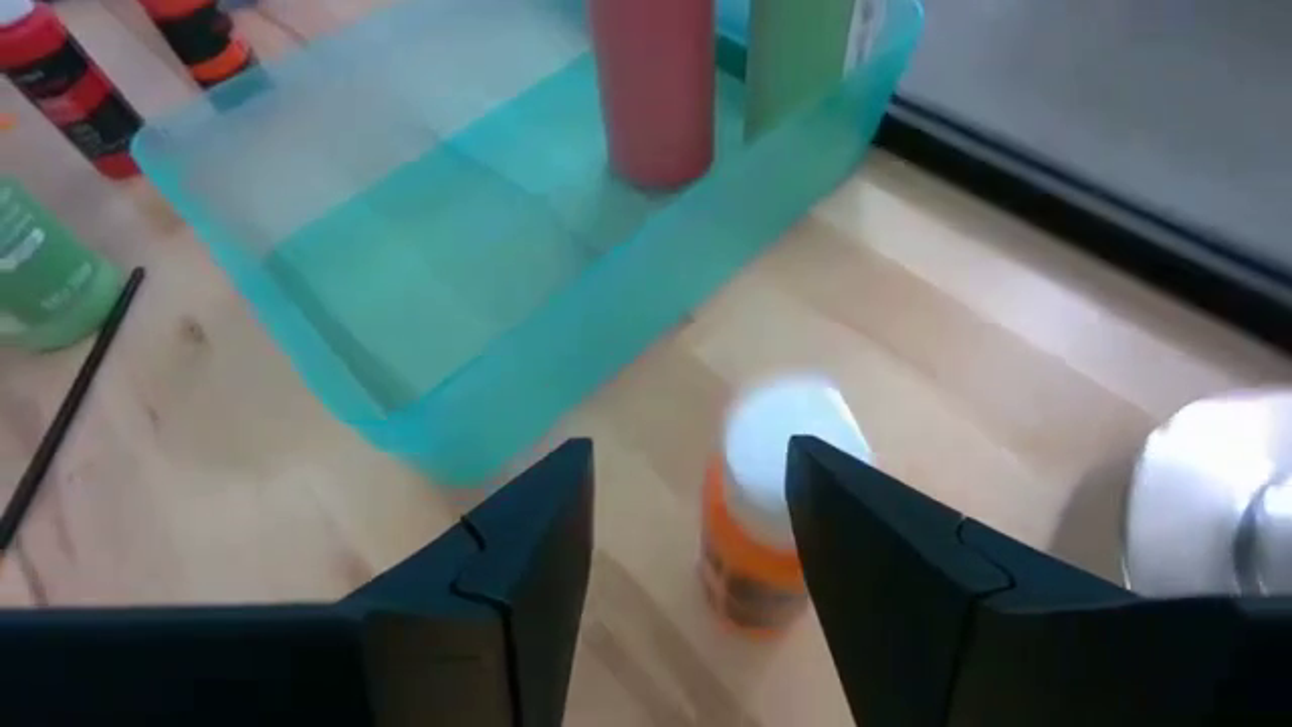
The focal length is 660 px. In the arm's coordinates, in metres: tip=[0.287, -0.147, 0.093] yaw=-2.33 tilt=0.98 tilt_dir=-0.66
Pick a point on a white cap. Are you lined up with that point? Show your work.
White cap: pixel (796, 404)
Spot straight below the gripper: (713, 526)
Error right in the picture ≈ 0.017 m
Error up in the picture ≈ 0.014 m
Picture right, in the arm's axes = (cos(yaw), sin(yaw)) = (cos(-2.33), sin(-2.33)) = (-0.688, -0.725)
Picture up, in the arm's axes = (-sin(yaw), cos(yaw)) = (0.725, -0.688)
Move = error right * picture right + error up * picture up = 0.017 * (-0.688, -0.725) + 0.014 * (0.725, -0.688) = (-0.002, -0.022) m
Target = tip + move = (0.287, -0.147) + (-0.002, -0.022) = (0.285, -0.169) m
Length of the move = sqrt((-0.002)^2 + (-0.022)^2) = 0.022 m
Lined up (within 0.02 m)? 0.022 >= 0.02, so no
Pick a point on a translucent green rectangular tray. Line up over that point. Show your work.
Translucent green rectangular tray: pixel (459, 273)
Spot straight below the gripper: (713, 526)
Error right in the picture ≈ -0.103 m
Error up in the picture ≈ 0.141 m
Picture right, in the arm's axes = (cos(yaw), sin(yaw)) = (cos(-2.33), sin(-2.33)) = (-0.688, -0.725)
Picture up, in the arm's axes = (-sin(yaw), cos(yaw)) = (0.725, -0.688)
Move = error right * picture right + error up * picture up = -0.103 * (-0.688, -0.725) + 0.141 * (0.725, -0.688) = (0.173, -0.022) m
Target = tip + move = (0.287, -0.147) + (0.173, -0.022) = (0.460, -0.169) m
Length of the move = sqrt(0.173^2 + (-0.022)^2) = 0.174 m
Lined up already (within 0.02 m)? 0.174 >= 0.02, so no
